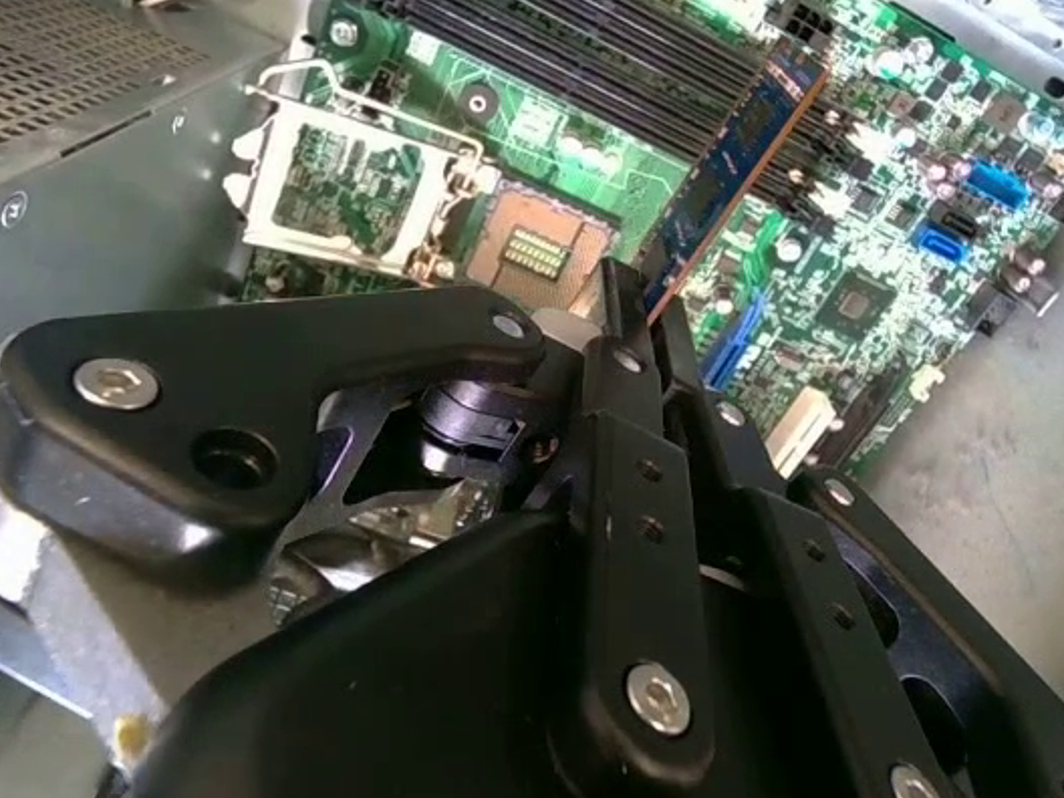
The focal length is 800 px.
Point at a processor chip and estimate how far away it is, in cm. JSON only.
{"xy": [861, 301], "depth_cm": 28.2}
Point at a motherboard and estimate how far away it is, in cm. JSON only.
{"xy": [555, 29], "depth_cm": 23.5}
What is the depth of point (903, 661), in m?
0.102
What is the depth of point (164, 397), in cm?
7.1
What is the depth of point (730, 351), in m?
0.282
